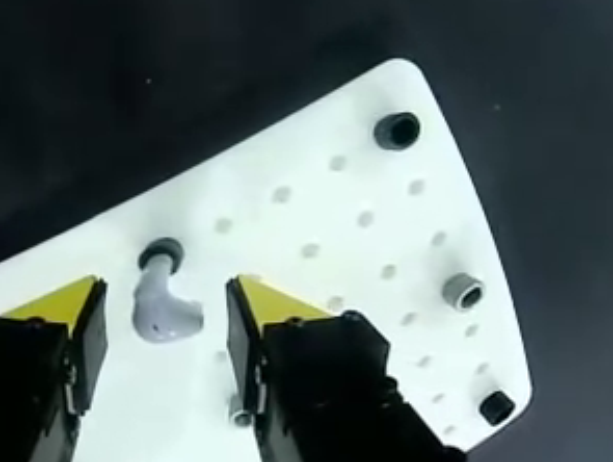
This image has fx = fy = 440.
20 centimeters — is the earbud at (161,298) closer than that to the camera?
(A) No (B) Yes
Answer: B
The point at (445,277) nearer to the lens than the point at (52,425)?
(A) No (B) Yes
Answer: A
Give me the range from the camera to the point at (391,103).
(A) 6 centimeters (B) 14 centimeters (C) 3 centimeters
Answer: B
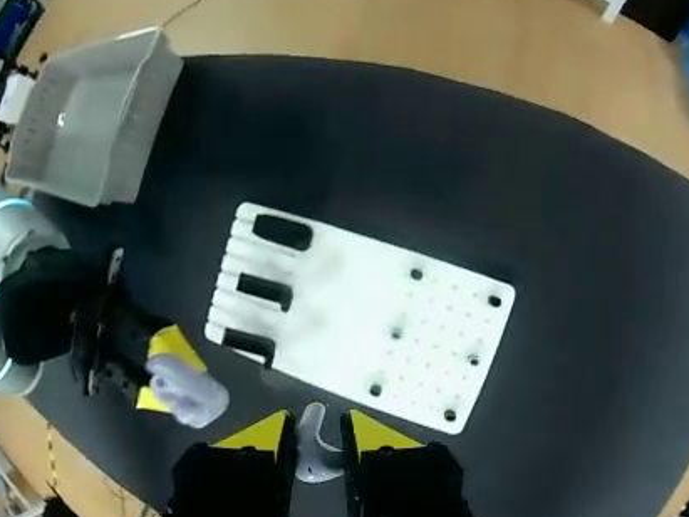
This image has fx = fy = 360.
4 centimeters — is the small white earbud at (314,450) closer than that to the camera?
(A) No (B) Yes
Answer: A
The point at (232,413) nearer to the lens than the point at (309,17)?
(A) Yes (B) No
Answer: A
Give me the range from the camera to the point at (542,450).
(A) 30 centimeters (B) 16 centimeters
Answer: A
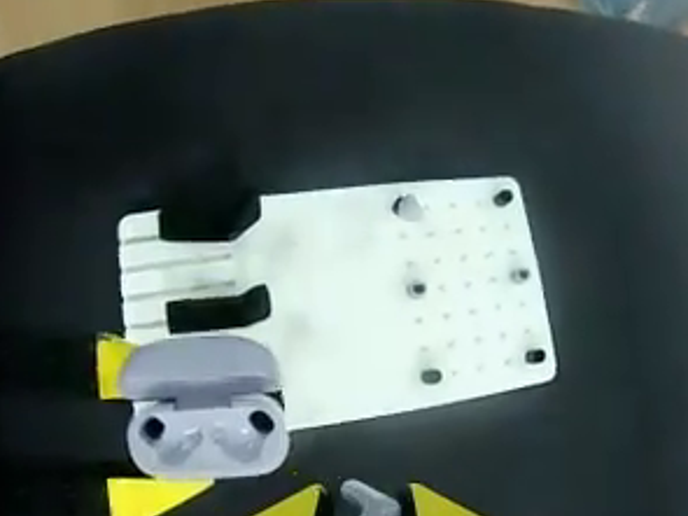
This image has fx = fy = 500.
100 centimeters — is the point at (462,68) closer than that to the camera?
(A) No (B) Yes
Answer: B
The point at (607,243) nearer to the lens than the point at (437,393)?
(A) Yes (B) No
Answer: B
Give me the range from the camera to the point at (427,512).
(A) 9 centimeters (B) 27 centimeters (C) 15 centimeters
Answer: A
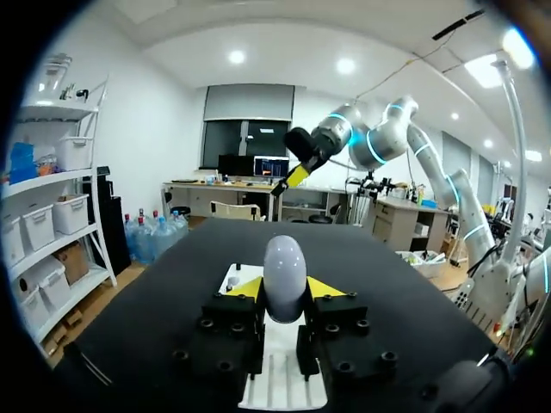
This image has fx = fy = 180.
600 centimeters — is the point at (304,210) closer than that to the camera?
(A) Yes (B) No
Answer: A
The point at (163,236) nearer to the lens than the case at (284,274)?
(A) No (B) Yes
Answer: A
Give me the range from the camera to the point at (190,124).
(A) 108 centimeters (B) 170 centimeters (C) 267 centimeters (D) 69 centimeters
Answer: C
